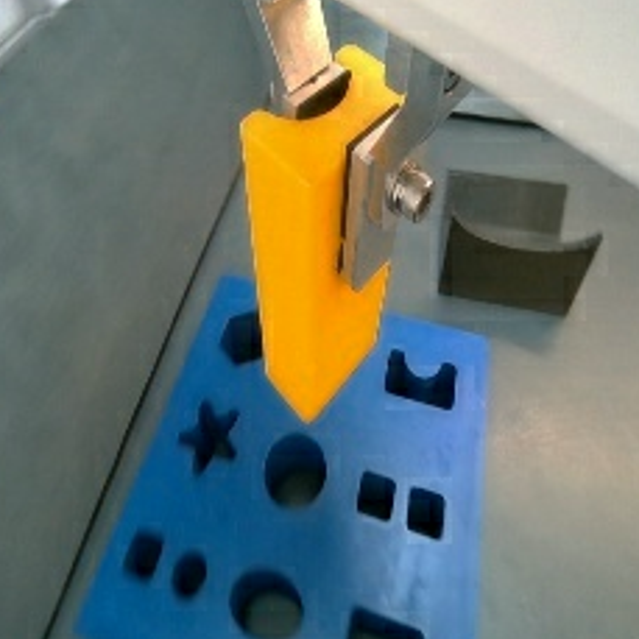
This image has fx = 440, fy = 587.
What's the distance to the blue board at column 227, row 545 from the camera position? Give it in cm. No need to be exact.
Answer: Close to 28 centimetres.
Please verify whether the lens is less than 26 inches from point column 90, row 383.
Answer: Yes
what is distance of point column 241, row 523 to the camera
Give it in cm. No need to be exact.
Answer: Approximately 28 centimetres.
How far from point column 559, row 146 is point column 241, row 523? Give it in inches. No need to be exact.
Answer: Looks like 20 inches.
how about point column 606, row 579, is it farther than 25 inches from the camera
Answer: No
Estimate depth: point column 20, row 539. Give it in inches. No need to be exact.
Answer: 11 inches from the camera.
